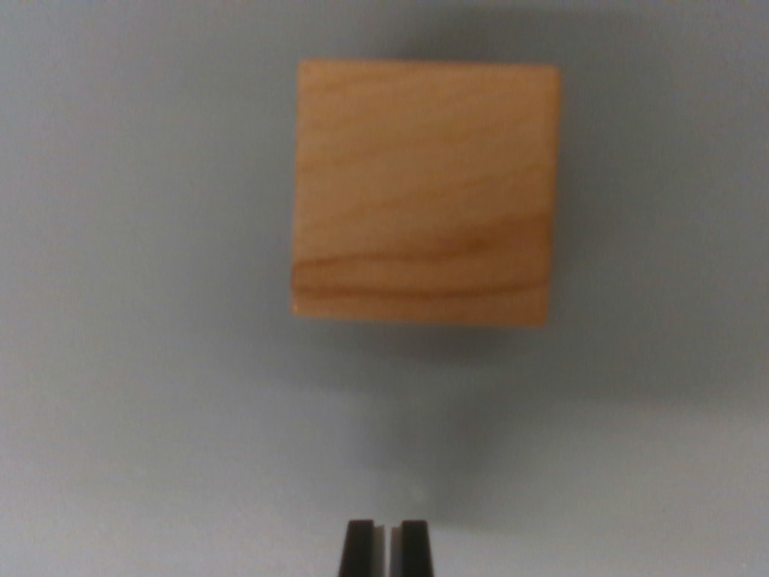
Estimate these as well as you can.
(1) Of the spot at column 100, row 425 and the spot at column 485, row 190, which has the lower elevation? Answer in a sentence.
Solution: It's the spot at column 100, row 425.
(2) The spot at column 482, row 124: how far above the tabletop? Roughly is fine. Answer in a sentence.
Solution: It's 4 cm up.
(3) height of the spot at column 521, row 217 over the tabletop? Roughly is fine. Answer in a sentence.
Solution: Its height is 4 cm.
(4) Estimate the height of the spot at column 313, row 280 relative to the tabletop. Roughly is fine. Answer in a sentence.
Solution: Its height is 4 cm.
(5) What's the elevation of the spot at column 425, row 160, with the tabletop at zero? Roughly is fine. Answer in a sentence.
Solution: It's 4 cm up.
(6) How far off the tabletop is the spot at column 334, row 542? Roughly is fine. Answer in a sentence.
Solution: Its height is 0 cm.
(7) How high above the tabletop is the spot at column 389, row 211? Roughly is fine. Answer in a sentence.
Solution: It's 4 cm up.
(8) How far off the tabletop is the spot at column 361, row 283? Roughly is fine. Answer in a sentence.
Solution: Its height is 4 cm.
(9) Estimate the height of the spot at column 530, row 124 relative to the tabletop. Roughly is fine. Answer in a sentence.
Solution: It's 4 cm up.
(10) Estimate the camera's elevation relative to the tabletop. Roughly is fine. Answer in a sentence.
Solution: The camera is at 17 cm.
